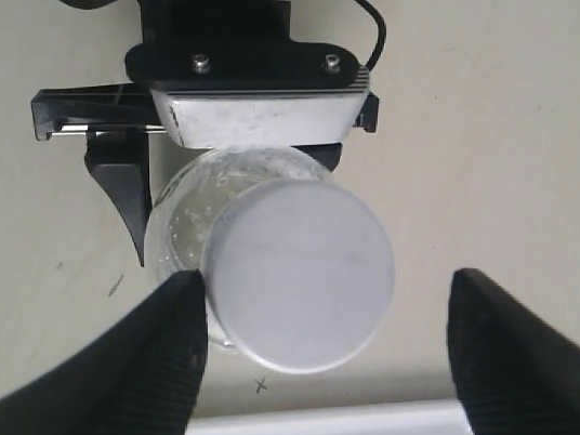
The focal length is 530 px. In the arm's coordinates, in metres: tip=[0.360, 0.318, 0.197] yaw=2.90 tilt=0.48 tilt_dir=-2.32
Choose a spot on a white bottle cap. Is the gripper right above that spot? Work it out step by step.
White bottle cap: at (300, 271)
Where the gripper would land: (330, 310)
Error right in the image ~ -0.010 m
Error up in the image ~ 0.011 m
Image right, in the arm's axes = (cos(yaw), sin(yaw)) = (cos(2.90), sin(2.90)) = (-0.971, 0.239)
Image up, in the arm's axes = (-sin(yaw), cos(yaw)) = (-0.239, -0.971)
Move = error right * image right + error up * image up = -0.010 * (-0.971, 0.239) + 0.011 * (-0.239, -0.971) = (0.007, -0.013) m
Goal = tip + move = (0.360, 0.318) + (0.007, -0.013) = (0.367, 0.305) m
Length of the move = sqrt(0.007**2 + (-0.013)**2) = 0.015 m
Lined up (within 0.02 m)? 0.015 < 0.02, so yes
